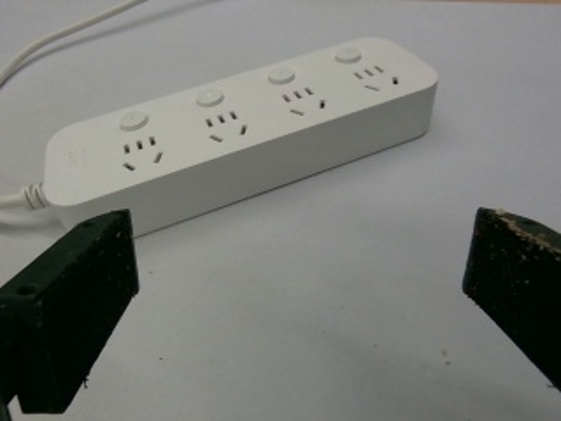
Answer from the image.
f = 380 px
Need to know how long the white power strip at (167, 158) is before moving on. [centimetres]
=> 19.6 centimetres
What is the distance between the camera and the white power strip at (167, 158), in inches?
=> 6.9 inches
